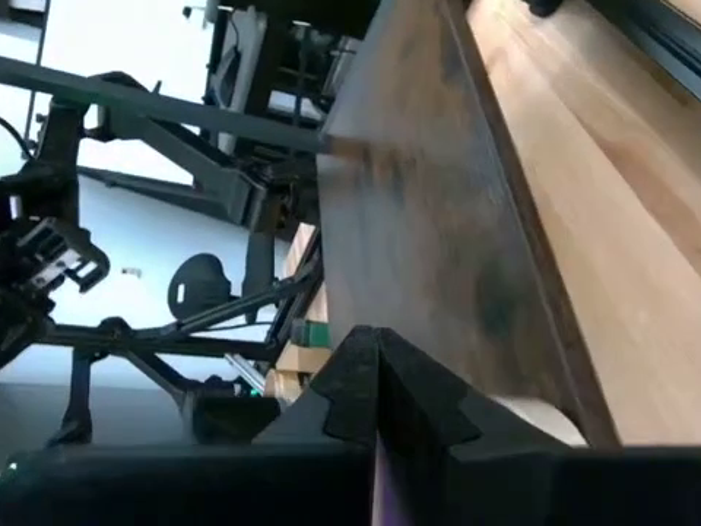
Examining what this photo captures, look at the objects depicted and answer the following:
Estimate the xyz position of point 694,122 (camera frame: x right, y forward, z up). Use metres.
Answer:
(0.170, 0.240, 0.070)

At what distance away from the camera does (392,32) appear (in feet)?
1.107

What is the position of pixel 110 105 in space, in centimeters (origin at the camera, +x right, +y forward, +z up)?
(-20.3, 38.8, 13.2)

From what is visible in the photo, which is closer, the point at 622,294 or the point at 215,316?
the point at 622,294

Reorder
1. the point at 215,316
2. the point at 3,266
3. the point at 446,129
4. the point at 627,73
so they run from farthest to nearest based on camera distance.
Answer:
the point at 215,316, the point at 3,266, the point at 627,73, the point at 446,129

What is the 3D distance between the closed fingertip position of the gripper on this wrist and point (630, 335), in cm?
20.5

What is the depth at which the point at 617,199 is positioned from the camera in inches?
10.83

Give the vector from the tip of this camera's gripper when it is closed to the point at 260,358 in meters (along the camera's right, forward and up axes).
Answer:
(-0.172, 0.755, -0.158)

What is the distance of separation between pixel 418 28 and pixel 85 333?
719 millimetres

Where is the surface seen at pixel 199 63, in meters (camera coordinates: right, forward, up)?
(-0.919, 2.818, 1.208)

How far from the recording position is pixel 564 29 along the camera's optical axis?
13.05 inches

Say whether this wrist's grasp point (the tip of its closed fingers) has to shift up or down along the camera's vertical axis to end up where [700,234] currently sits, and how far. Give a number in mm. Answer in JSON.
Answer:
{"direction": "up", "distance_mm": 32}

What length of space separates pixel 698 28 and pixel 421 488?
26.0cm

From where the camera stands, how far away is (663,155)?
0.827 ft

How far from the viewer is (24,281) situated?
347 millimetres

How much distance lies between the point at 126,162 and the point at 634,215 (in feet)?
8.886

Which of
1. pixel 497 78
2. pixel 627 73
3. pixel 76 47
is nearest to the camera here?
pixel 627 73

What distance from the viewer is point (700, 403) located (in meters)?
0.219

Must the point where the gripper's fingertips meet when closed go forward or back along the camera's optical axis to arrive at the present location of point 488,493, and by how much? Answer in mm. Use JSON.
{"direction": "back", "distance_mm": 63}

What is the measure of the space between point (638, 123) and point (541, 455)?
0.288 meters

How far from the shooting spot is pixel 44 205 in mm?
446

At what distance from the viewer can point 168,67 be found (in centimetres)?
276.7

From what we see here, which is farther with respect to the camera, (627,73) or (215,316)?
(215,316)

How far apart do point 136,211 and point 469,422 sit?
3279 millimetres

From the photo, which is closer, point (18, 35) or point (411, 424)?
point (411, 424)

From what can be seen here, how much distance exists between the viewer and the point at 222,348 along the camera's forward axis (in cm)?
83.9

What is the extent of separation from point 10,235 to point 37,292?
0.060 metres
